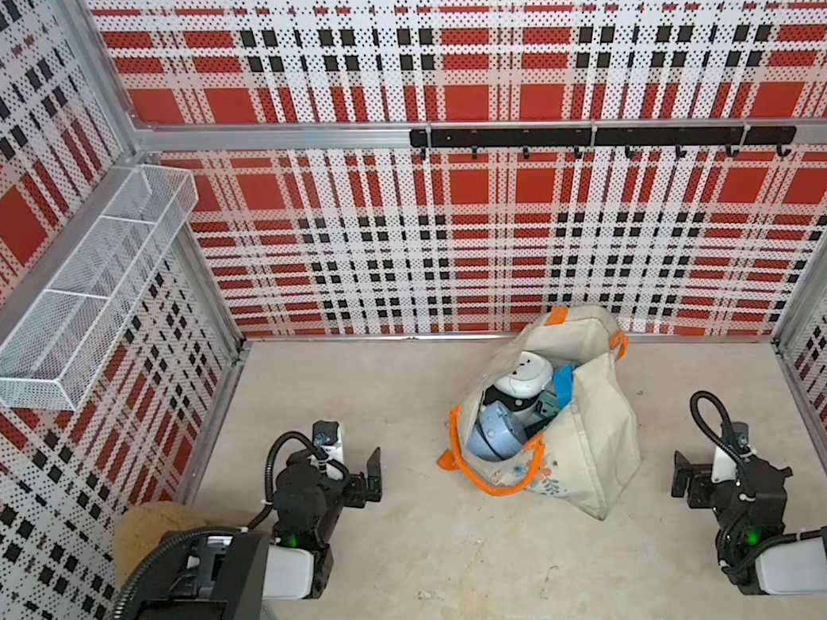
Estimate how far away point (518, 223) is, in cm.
107.3
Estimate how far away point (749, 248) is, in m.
1.112
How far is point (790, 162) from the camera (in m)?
0.967
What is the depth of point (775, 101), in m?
0.891
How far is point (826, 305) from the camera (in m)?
1.132
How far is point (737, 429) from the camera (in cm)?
80.6
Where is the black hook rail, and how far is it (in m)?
(622, 134), 0.885 m
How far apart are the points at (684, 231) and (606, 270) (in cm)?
16.2
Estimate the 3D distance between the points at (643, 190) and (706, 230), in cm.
15.8
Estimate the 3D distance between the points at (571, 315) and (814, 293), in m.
0.518
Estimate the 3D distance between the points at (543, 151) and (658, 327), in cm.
48.9
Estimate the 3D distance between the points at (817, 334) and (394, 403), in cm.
85.8
